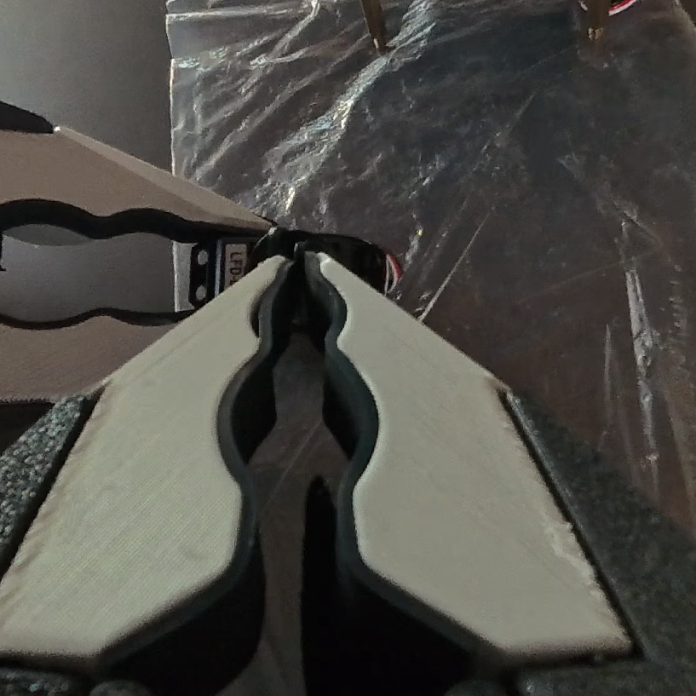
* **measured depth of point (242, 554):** 2.9in
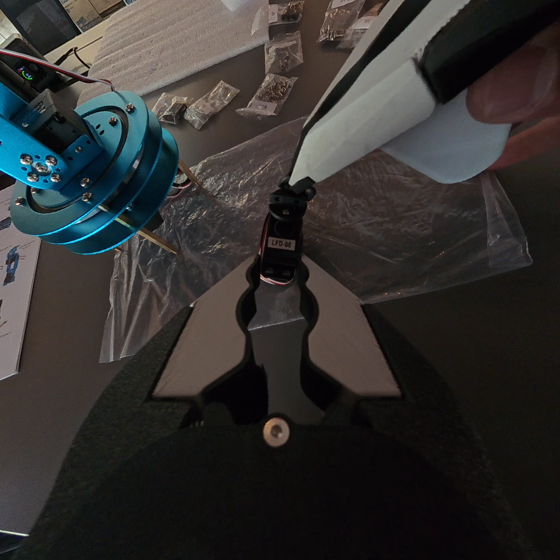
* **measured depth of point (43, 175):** 5.4in
